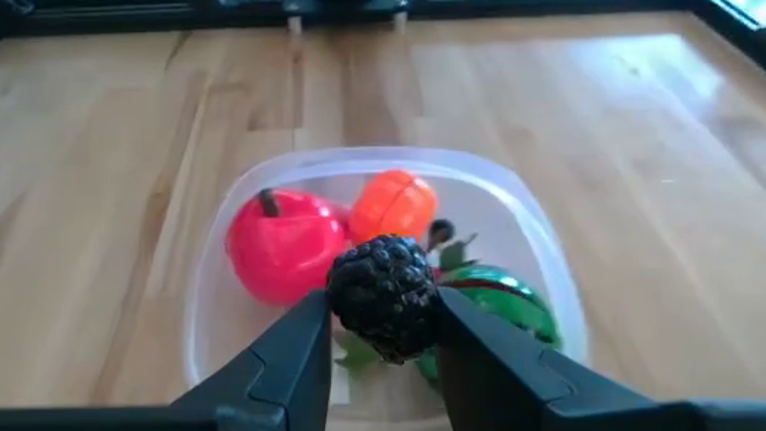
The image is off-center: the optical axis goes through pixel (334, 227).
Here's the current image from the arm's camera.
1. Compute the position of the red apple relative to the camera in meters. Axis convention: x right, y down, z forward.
-0.025, 0.003, 0.215
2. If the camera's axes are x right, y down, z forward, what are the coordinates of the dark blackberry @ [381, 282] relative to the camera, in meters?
0.009, 0.012, 0.102
